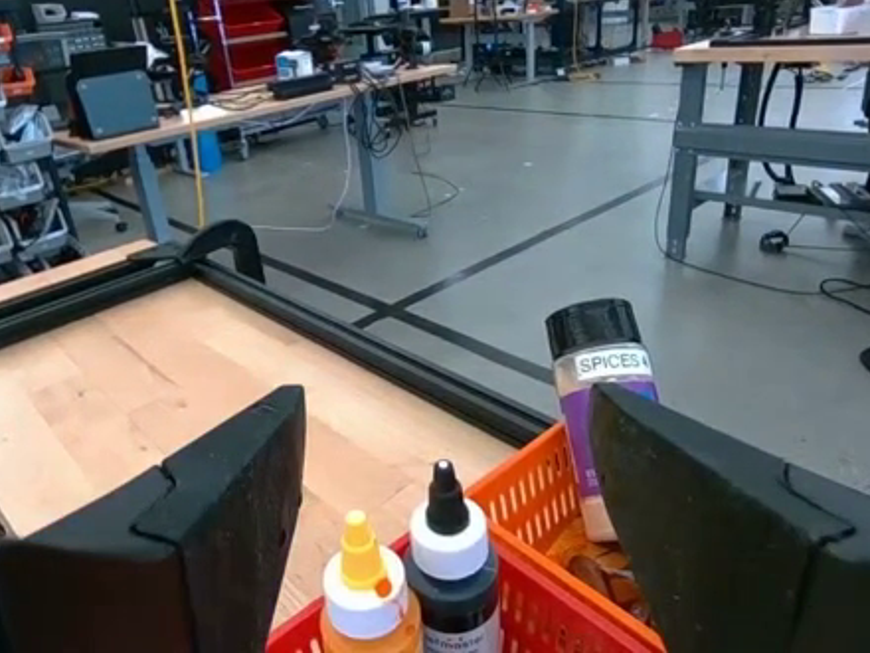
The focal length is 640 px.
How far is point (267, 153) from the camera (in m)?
5.071
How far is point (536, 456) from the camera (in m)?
0.313
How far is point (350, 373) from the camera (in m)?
0.500
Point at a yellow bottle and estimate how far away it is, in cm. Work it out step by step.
Location: (368, 624)
Edges: (323, 581), (404, 581)
Apparent size = 404 - 323 = 81 px
Actual size ≈ 2.6 cm
Depth = focal length × actual size / apparent size = 640 × 2.6 / 81 = 20.5 cm
